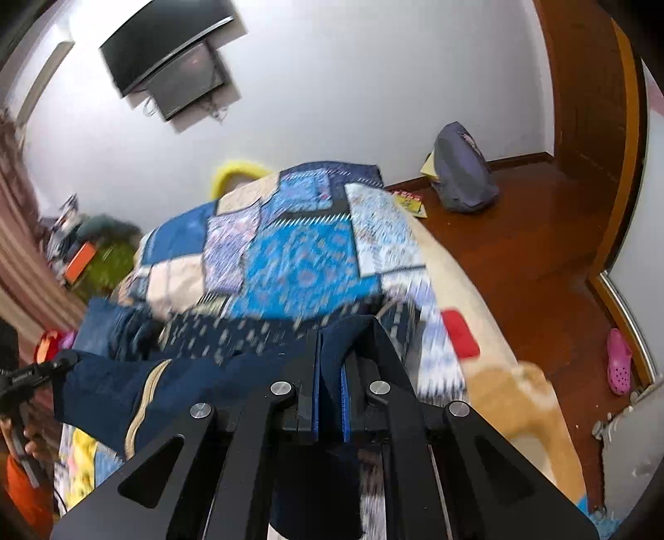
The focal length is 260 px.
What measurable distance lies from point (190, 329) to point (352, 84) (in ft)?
4.034

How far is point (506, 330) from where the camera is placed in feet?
2.319

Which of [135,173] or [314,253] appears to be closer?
[314,253]

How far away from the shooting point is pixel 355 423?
0.216 feet

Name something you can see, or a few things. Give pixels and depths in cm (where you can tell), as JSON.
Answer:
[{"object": "blue patchwork quilt", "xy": [299, 266], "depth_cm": 46.9}, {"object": "screen", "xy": [166, 36]}, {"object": "bed", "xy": [511, 399], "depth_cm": 20.7}, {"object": "grey backpack", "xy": [461, 175], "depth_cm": 105.9}]

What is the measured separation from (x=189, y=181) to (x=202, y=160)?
15.9 cm

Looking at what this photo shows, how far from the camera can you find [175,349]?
1.210 feet

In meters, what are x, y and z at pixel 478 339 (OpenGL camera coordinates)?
(0.227, -0.095, -0.321)

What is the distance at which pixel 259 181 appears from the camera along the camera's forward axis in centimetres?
70.7

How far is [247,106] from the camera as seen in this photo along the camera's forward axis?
1.023 m

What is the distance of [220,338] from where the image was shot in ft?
1.125

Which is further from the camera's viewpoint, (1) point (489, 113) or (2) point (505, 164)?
(2) point (505, 164)

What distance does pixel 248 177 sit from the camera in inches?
50.23

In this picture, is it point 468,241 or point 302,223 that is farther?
point 468,241

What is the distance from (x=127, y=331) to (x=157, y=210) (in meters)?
1.277

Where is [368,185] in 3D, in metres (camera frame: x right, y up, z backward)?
(0.106, 0.218, -0.597)

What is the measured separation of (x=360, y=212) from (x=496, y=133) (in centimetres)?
136.2

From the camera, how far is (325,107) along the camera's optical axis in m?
1.069
